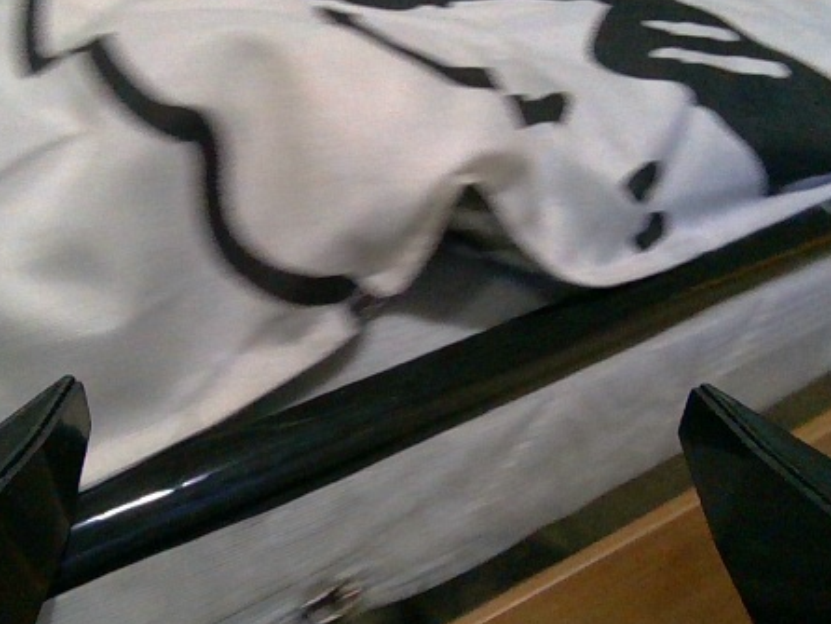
| gripper tip distance to the black-and-white duvet seen at [185, 77] (metres) | 0.08 |
